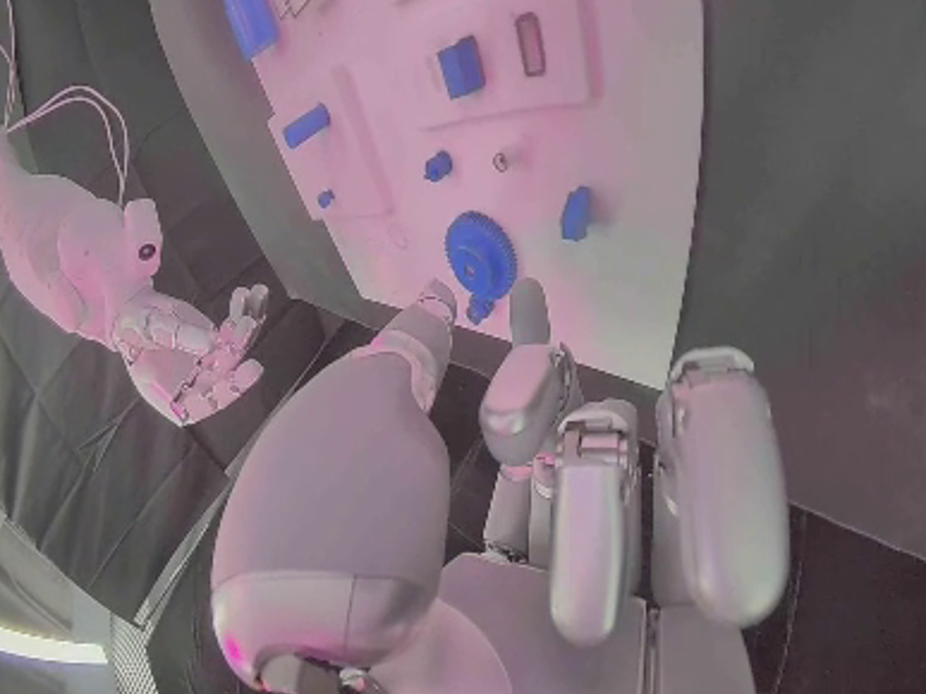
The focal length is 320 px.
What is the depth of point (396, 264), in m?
0.335
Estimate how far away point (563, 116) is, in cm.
14.4
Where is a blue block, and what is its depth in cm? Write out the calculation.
Position in the image: (463, 70)
Edges: (454, 43), (469, 91)
Apparent size = √((469 - 454)² + (91 - 43)²) = 50 px
Real size ≈ 2.1 cm
Depth = focal length · real size / apparent size = 320 · 2.1 / 50 = 13.4 cm
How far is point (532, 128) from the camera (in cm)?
15.8
